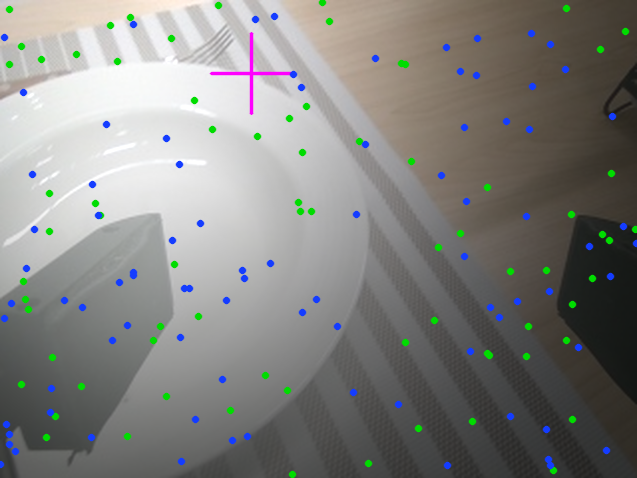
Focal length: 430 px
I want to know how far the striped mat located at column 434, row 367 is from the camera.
It's roughly 19.7 centimetres from the lens.
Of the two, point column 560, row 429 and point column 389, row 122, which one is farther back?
That's point column 389, row 122.
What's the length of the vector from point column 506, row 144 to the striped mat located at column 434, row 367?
Straight line: 15.9 centimetres.
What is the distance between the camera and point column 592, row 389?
19.3 centimetres, roughly.
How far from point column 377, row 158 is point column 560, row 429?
About 17.0 centimetres, straight-line.
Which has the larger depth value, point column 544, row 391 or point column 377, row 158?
Point column 377, row 158 is the more distant one.
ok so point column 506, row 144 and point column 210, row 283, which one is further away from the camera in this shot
Point column 506, row 144 is farther.
